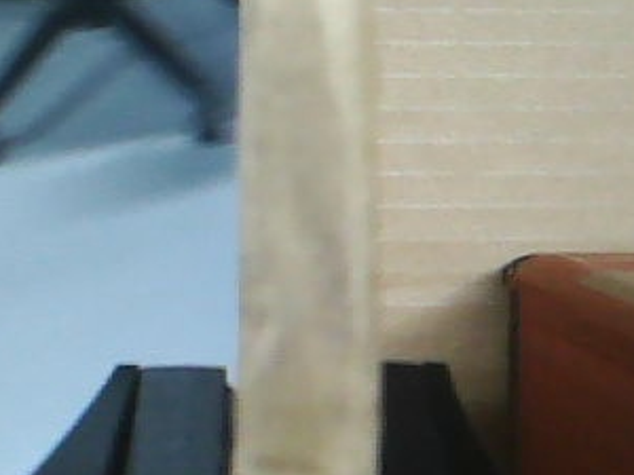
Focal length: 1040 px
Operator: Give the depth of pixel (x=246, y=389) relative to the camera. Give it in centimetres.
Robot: 8.5 cm from the camera.
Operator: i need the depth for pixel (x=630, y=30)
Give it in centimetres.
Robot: The depth is 25.7 cm.
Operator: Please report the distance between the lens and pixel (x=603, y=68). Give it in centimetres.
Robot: Estimated at 25.9 cm.
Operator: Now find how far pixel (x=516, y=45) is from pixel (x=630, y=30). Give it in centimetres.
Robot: Around 2.8 cm.
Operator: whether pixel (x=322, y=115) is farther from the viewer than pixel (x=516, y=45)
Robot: no
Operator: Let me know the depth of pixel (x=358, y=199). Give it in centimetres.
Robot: Looks like 8.4 cm.
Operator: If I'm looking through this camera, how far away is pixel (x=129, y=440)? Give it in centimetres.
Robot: Close to 9.7 cm.
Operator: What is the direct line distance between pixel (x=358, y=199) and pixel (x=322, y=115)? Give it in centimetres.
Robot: approx 0.7 cm
